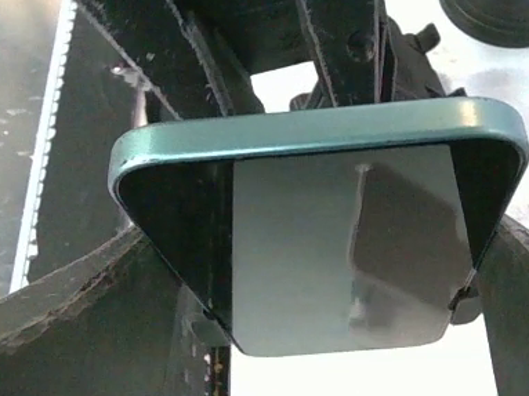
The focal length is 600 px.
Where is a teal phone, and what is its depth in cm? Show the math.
Position in the image: (316, 214)
Endpoints: (155, 245), (500, 215)
Span in the image = √((500 − 155)² + (245 − 215)²) = 346 px
Actual span ≈ 6.4 cm
Depth = focal length × actual span ÷ span in the image = 600 × 6.4 ÷ 346 = 11.1 cm
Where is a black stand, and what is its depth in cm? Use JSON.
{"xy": [511, 7], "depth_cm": 47.3}
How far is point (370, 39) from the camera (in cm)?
15.9
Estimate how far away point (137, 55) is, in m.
0.153
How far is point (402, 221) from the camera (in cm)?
10.9
